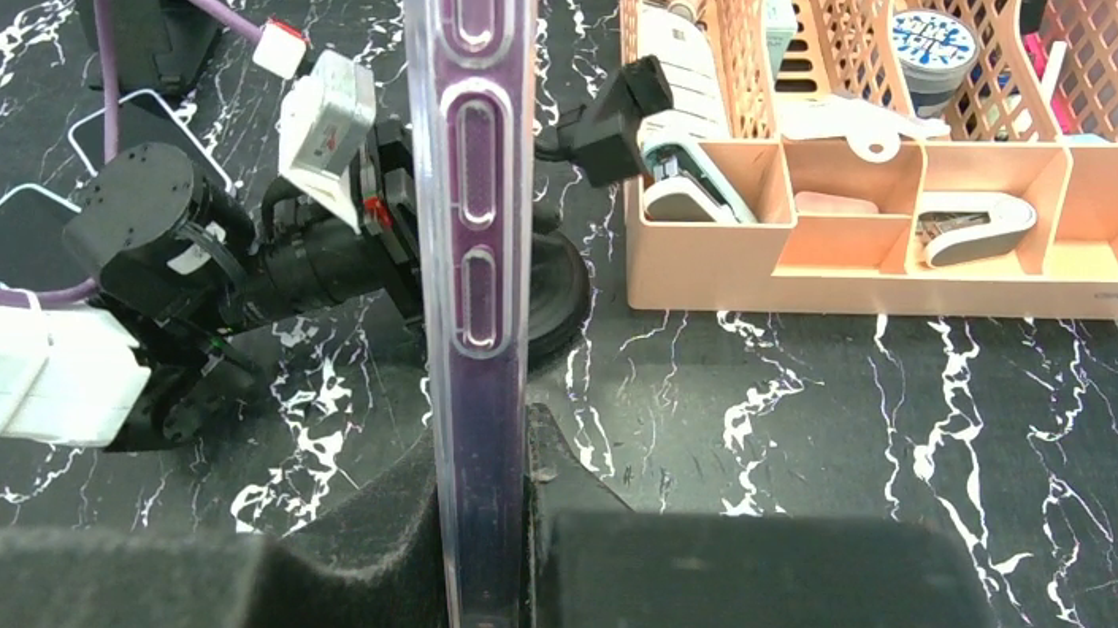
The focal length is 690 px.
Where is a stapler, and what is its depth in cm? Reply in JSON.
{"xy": [976, 225], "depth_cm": 41.1}
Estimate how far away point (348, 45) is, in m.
0.591
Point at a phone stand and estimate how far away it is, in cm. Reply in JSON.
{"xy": [167, 32], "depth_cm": 53.3}
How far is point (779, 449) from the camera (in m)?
0.401
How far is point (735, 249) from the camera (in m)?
0.391
